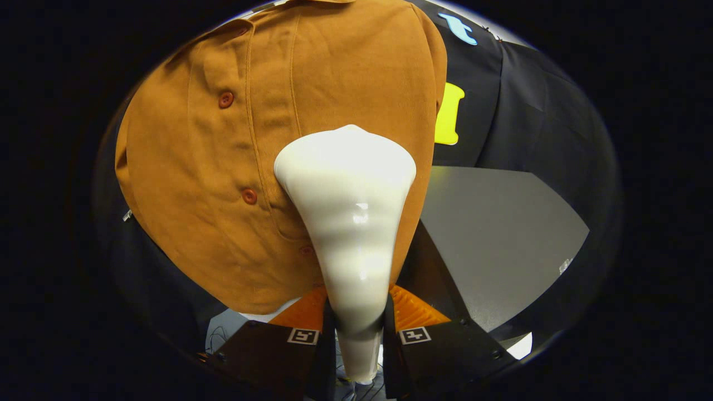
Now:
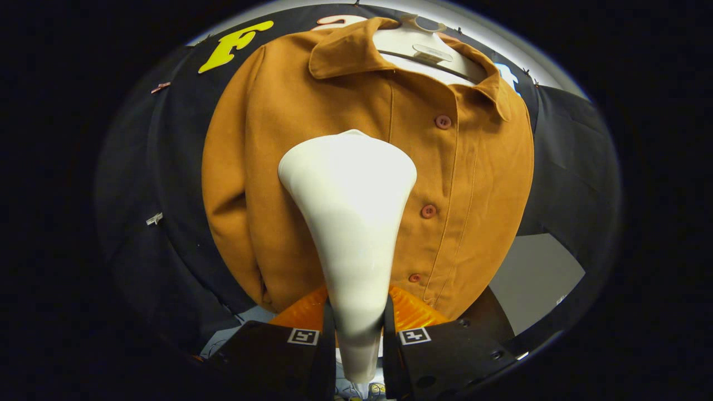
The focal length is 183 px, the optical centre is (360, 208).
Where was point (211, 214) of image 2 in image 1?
moved
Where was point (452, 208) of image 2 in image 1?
[247, 93]
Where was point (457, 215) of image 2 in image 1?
[259, 99]
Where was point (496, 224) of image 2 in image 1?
[357, 104]
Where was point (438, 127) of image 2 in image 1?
[232, 40]
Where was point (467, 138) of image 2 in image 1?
[270, 29]
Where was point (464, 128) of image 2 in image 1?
[267, 25]
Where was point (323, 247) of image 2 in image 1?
moved
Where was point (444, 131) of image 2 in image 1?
[238, 39]
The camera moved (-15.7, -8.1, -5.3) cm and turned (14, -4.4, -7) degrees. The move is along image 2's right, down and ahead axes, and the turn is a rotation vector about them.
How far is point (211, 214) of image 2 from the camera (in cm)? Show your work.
In image 1: it moved, so can't triangulate
Depth by eye ≈ 13.0 cm
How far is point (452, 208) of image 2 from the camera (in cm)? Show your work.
In image 1: (247, 93)
Lens distortion: too large to triangulate
Depth by eye ≈ 16.8 cm
